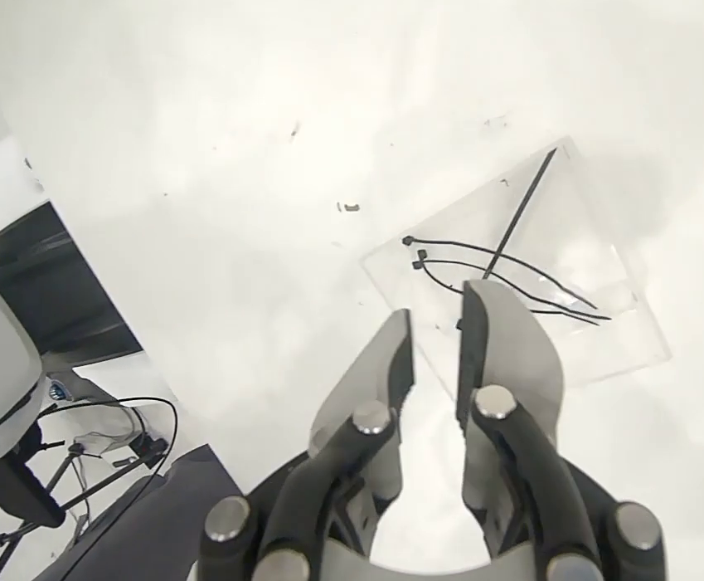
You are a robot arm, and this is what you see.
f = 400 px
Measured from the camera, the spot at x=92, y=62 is 23 centimeters away.
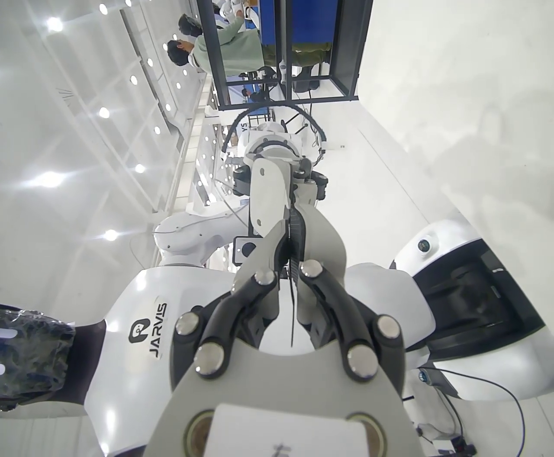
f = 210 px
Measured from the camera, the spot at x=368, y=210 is 171 centimeters away.
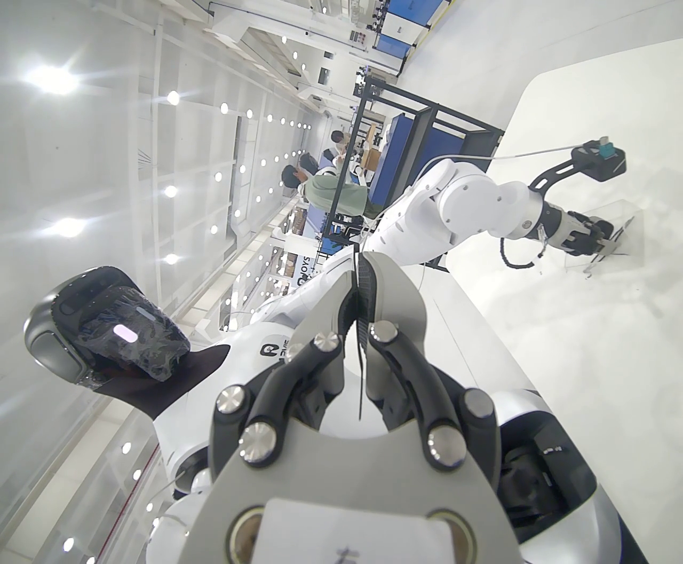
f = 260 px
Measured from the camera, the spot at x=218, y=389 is 41 centimeters away.
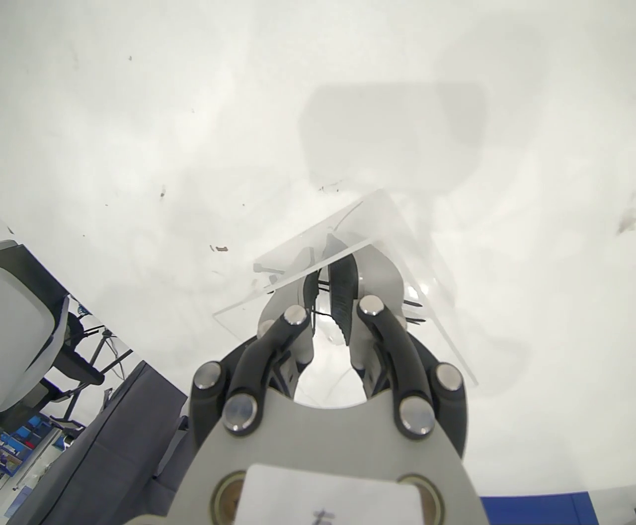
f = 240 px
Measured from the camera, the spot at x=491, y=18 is 6 centimeters away.
